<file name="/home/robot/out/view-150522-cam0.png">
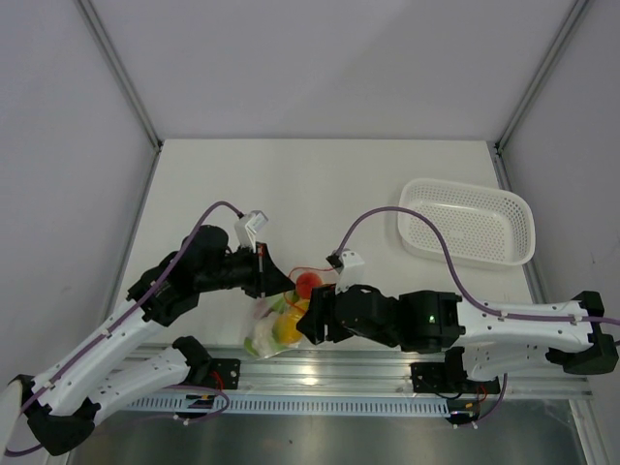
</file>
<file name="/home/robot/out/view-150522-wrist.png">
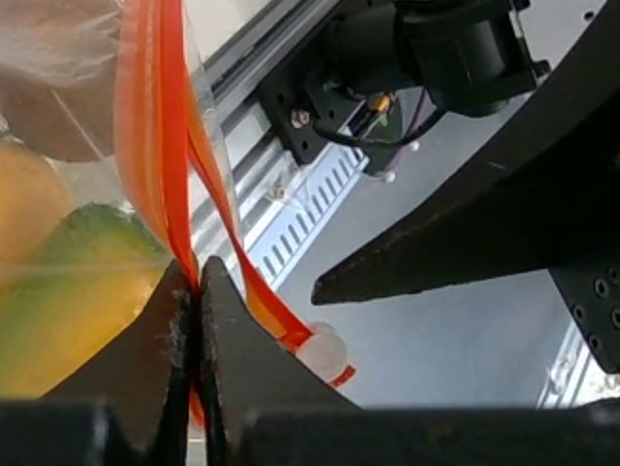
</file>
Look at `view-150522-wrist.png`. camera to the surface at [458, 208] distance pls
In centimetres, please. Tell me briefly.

Estimated at 21.6 cm.

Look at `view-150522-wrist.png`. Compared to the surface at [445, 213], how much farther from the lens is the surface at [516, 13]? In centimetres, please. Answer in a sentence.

The surface at [516, 13] is farther by 23.2 cm.

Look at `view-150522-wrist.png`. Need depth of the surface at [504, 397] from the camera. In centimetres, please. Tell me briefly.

Around 77.3 cm.

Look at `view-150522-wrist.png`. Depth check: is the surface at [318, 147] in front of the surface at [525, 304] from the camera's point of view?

yes

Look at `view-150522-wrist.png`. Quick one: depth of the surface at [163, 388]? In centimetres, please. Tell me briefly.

Roughly 8.3 cm.

